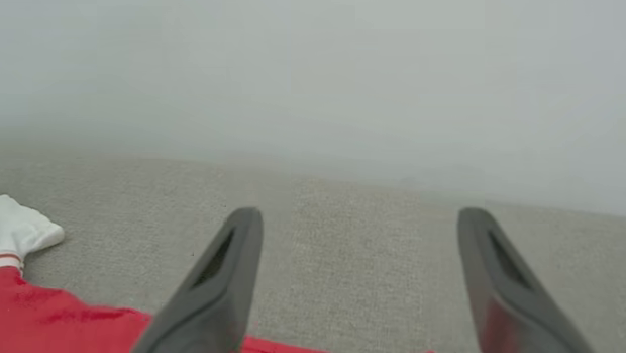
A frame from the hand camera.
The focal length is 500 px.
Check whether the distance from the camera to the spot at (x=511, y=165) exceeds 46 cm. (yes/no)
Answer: Yes
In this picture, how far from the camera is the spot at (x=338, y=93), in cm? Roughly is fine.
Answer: 60 cm
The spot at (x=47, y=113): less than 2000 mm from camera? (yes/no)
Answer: Yes
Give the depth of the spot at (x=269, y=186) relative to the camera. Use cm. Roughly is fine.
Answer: 45 cm
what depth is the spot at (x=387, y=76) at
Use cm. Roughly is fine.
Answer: 57 cm
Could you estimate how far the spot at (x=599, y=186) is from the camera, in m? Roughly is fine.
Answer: 0.57 m
